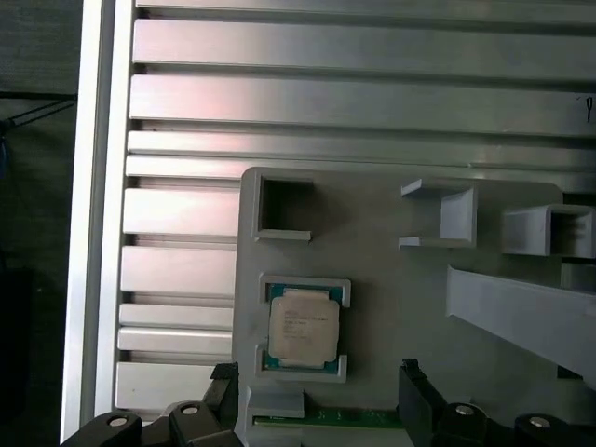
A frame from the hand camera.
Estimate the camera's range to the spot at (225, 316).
25.2cm
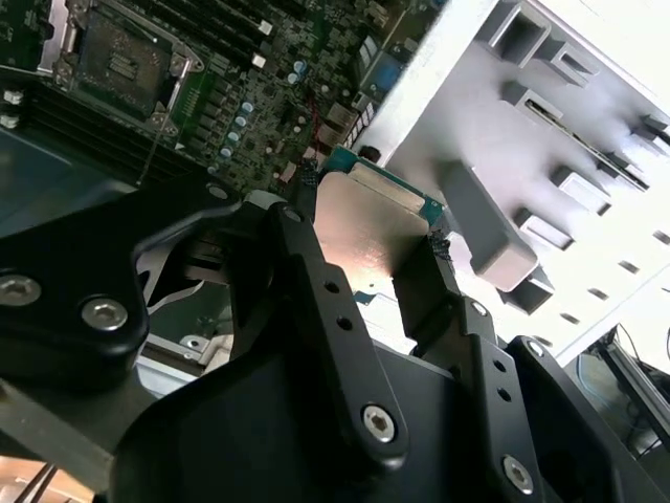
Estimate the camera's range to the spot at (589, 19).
29.2cm
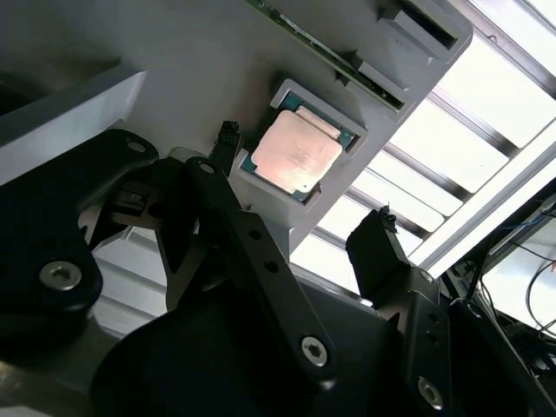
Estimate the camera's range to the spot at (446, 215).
25.0cm
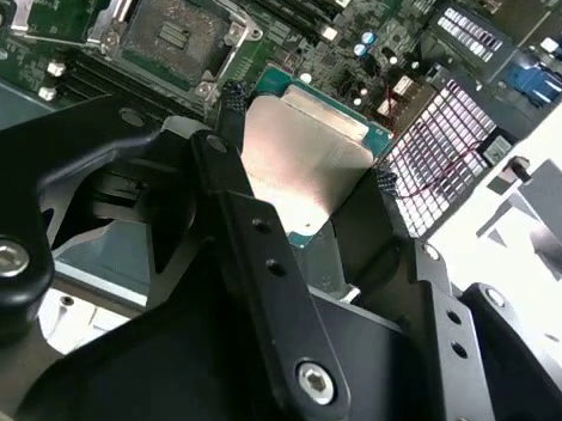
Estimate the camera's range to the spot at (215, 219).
8.7cm
